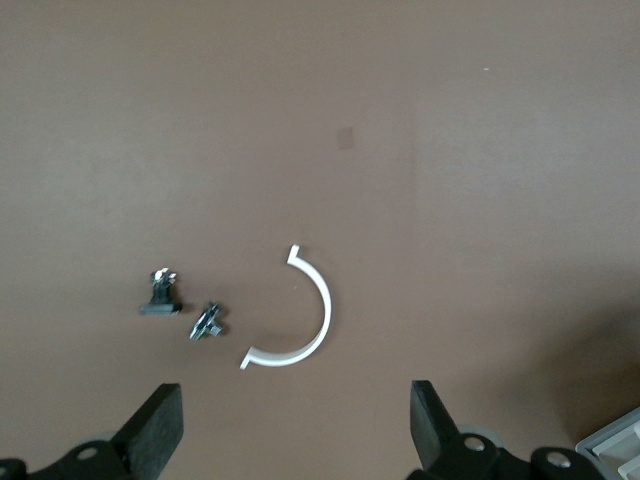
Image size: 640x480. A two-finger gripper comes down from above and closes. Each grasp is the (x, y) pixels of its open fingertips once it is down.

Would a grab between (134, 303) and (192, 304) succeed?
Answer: Yes

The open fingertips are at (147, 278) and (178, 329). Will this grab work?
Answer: No

